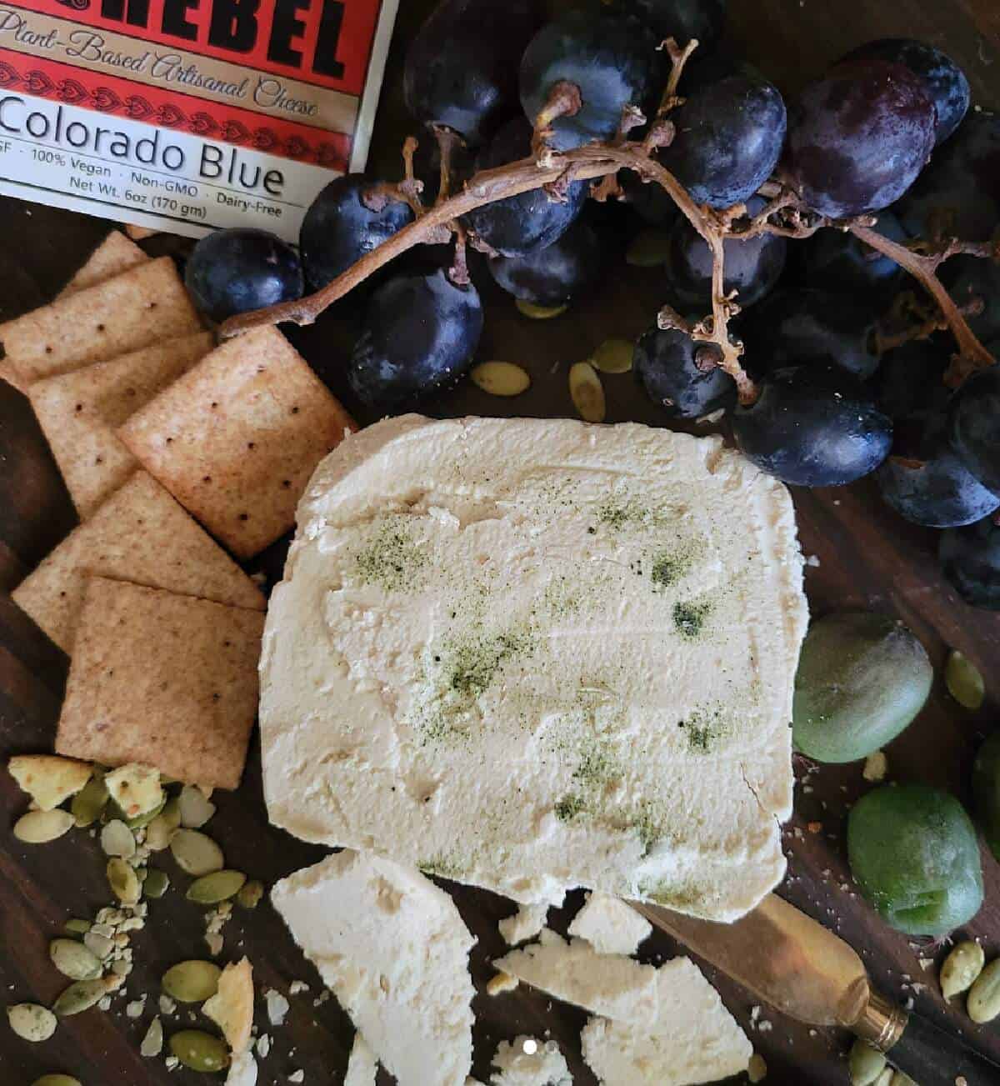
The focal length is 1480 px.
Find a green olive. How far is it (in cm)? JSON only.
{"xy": [857, 685], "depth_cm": 25.2}
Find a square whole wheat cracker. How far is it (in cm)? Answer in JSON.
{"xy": [132, 556], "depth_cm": 27.0}
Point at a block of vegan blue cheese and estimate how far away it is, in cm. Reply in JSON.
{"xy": [538, 658], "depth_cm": 24.7}
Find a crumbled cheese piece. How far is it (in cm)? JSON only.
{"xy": [587, 978], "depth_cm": 26.7}
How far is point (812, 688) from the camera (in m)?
0.26
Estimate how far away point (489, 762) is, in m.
0.25
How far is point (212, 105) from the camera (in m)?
0.27
